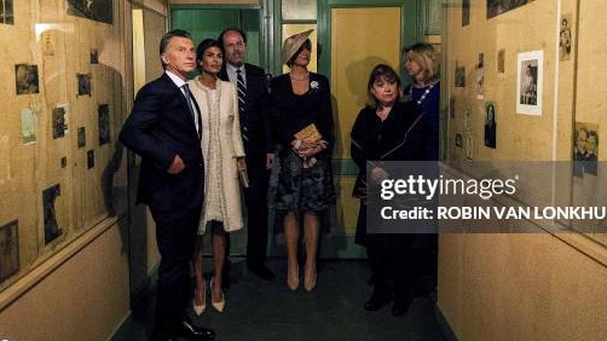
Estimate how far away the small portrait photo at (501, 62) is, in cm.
200.0
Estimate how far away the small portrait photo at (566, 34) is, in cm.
150.3
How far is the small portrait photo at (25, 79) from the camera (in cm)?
176.5
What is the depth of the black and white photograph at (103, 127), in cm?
252.7
